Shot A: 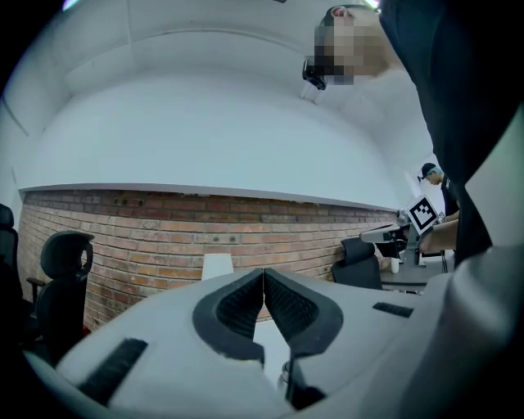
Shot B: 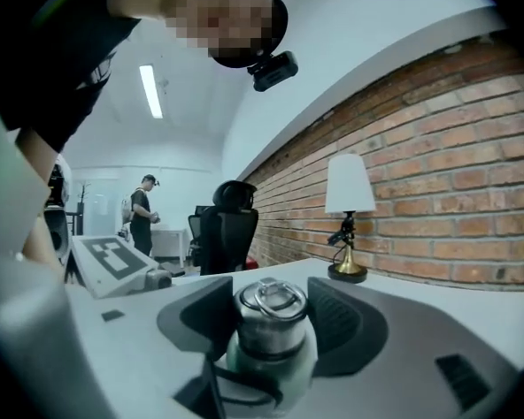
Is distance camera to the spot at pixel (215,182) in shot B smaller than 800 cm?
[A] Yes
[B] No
A
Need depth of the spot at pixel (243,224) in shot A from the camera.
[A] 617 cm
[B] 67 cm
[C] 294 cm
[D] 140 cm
B
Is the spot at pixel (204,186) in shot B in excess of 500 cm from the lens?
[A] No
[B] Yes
A
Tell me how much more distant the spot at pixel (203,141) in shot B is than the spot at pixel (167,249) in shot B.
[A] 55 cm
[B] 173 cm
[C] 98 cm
A
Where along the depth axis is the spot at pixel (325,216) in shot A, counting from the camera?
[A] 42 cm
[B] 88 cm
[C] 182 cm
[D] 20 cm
B
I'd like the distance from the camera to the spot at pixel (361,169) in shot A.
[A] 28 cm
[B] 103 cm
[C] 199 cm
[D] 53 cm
B
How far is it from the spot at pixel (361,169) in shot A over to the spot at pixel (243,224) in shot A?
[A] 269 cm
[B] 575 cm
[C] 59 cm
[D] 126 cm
D
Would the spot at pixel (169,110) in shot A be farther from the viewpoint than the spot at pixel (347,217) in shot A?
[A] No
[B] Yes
A
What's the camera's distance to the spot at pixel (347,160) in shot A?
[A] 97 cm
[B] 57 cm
A
